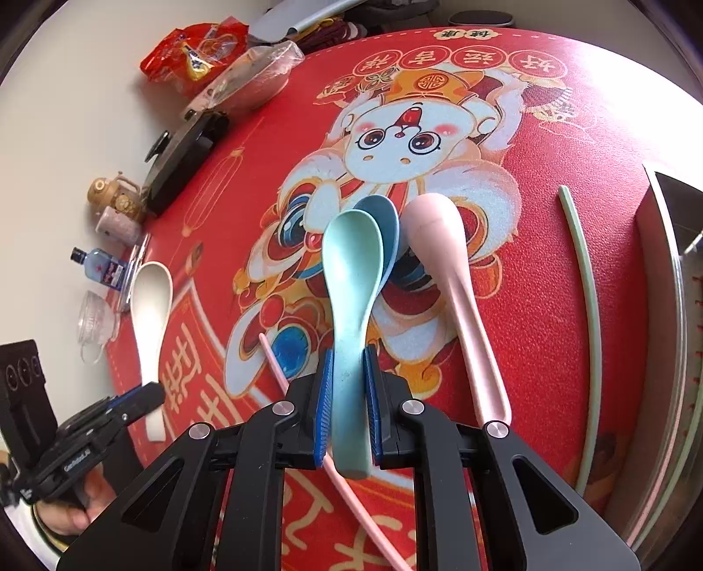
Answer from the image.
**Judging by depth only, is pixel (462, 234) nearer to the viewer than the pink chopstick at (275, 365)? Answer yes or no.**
yes

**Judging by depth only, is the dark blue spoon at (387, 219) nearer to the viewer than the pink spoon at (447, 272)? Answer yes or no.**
no

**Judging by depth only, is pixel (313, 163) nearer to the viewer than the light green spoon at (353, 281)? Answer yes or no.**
no

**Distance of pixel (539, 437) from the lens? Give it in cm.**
9.4 cm

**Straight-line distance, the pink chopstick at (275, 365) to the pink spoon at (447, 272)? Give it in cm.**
12.6 cm

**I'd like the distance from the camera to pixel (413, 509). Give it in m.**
0.109 m

